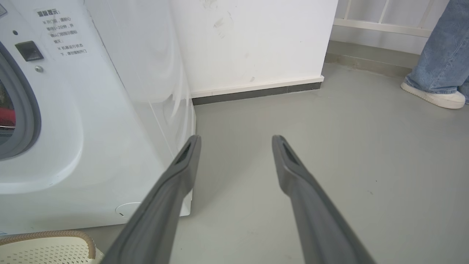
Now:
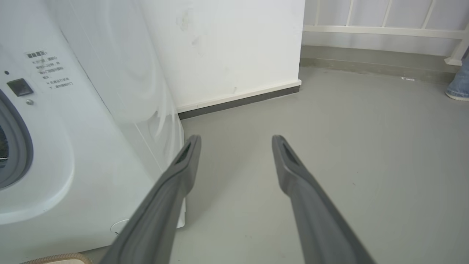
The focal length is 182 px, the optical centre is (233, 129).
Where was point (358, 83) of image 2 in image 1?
[384, 86]
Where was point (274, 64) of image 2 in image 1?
[298, 56]
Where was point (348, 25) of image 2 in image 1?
[380, 22]
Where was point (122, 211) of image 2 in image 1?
[128, 194]
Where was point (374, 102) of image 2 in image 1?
[400, 108]
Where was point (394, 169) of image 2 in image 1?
[415, 182]
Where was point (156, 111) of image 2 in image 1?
[171, 94]
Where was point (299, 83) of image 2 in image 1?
[322, 79]
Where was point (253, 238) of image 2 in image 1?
[258, 236]
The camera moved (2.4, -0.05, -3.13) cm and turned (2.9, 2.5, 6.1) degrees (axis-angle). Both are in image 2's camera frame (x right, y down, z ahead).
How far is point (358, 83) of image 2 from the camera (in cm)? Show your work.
Match in image 1: (384, 86)
Lens distortion: small
Corrected for the turn = (384, 86) rotated by (-2.9, -2.5, -6.1) degrees = (365, 82)
Disparity in x = 365 - 358 = 7 px, too small to triangulate
Depth by eye ≈ 104.7 cm
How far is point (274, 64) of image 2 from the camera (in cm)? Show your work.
Match in image 1: (298, 56)
Lens distortion: small
Corrected for the turn = (298, 56) rotated by (-2.9, -2.5, -6.1) degrees = (281, 62)
Disparity in x = 281 - 274 = 7 px, too small to triangulate
Depth by eye ≈ 91.4 cm
